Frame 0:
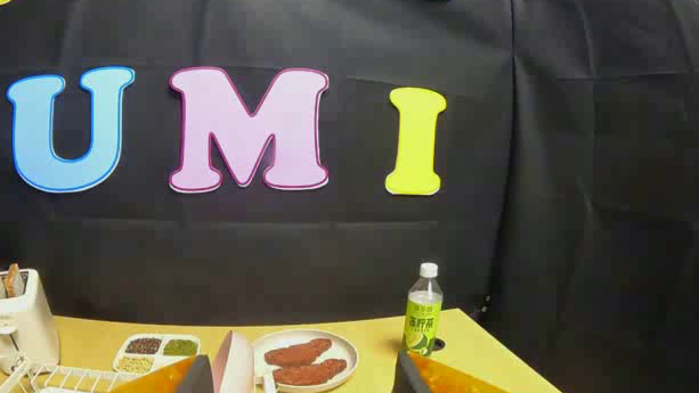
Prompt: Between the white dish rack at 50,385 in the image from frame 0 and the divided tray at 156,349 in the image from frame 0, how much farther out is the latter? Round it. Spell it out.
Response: nineteen centimetres

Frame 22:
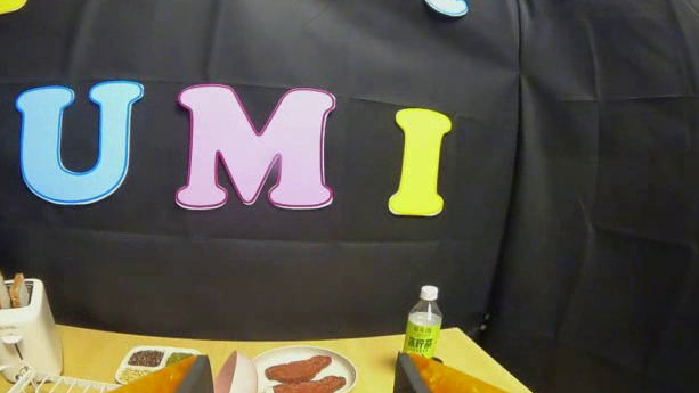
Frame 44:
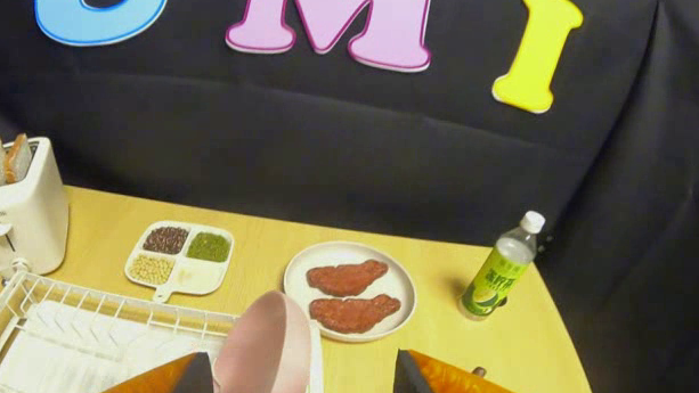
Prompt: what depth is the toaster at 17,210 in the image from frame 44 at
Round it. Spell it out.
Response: thirty-five centimetres

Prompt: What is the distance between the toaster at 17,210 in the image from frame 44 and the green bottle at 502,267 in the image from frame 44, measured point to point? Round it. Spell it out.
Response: sixty-six centimetres

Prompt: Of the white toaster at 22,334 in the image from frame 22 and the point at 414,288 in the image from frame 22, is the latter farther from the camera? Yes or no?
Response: yes

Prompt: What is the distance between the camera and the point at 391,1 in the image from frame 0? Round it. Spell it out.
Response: eighty-seven centimetres

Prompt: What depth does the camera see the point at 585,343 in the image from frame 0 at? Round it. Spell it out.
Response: seventy-eight centimetres

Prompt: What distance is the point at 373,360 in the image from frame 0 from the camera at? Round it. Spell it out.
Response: sixty-one centimetres

